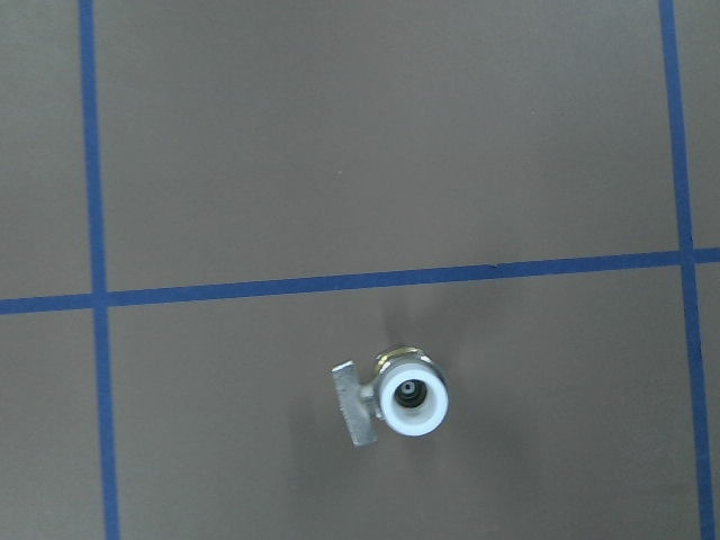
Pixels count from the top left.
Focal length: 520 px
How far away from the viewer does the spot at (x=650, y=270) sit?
Its depth is about 15.1 in.

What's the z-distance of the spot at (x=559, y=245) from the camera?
15.1 in, roughly.

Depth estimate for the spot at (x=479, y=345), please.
Roughly 14.9 in.

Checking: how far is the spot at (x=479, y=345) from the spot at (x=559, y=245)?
I get 3.7 in.

